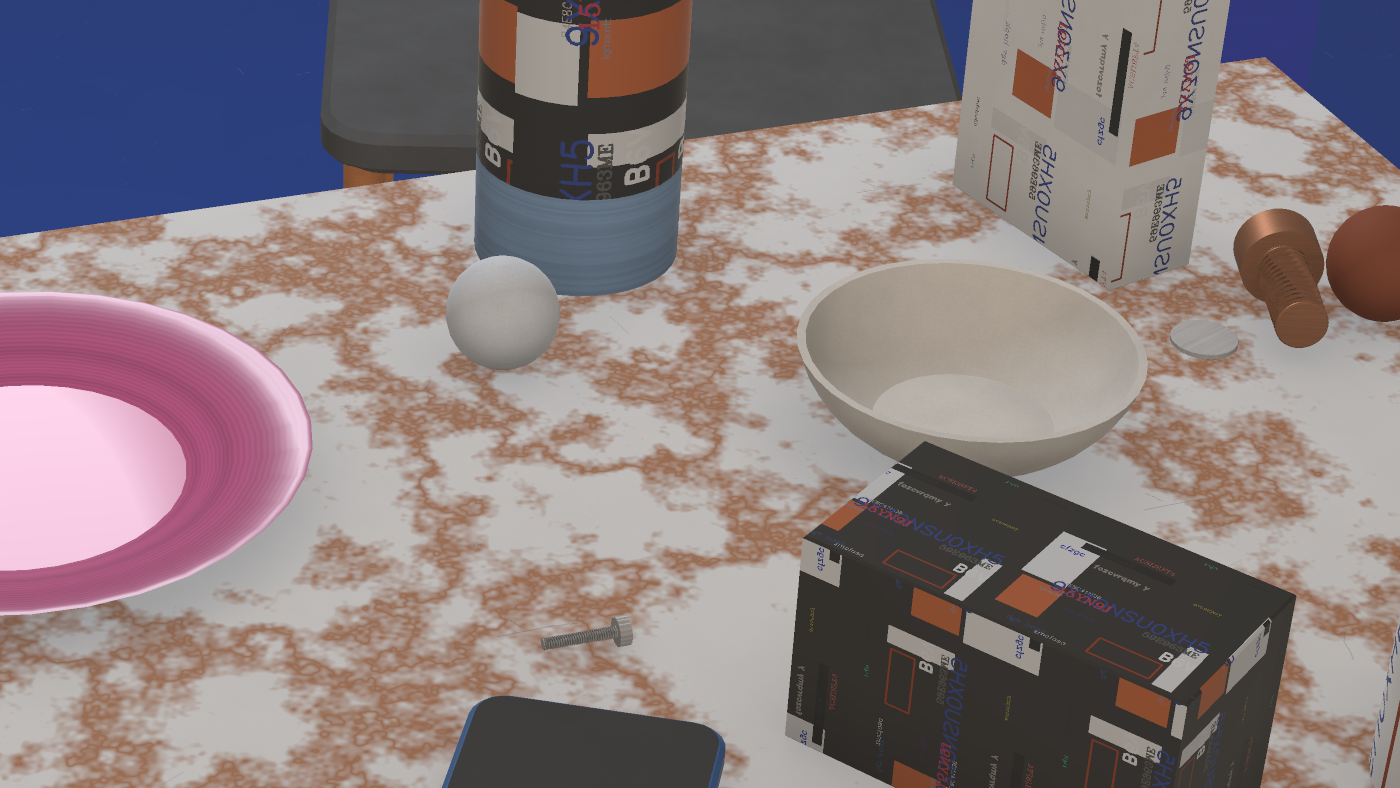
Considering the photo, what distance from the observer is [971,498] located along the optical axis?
96.6 cm

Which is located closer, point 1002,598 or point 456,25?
point 1002,598

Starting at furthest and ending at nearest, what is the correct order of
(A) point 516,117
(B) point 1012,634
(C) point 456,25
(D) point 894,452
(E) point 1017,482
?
(C) point 456,25 > (A) point 516,117 > (D) point 894,452 > (E) point 1017,482 > (B) point 1012,634

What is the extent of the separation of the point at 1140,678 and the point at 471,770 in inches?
7.73

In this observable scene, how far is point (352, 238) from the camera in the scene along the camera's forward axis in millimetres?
1223

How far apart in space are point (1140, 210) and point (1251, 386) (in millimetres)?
83

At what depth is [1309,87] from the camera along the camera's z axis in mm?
3344

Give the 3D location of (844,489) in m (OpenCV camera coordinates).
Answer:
(0.048, 0.032, 1.099)

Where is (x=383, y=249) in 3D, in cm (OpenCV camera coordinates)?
(-11.7, -5.4, 121.7)

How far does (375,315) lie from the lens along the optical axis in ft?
3.861

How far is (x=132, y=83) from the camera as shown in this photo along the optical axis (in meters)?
3.202

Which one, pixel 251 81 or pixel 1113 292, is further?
pixel 251 81

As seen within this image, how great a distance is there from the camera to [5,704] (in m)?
0.976

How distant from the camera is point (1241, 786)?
95.6 cm

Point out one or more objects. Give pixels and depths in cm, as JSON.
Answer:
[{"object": "bowl", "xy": [971, 361], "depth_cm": 116.0}, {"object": "bolt", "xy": [614, 631], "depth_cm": 101.4}]

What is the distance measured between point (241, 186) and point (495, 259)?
6.369 feet

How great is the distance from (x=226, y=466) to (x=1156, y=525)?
308 mm

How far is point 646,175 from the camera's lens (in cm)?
118.0
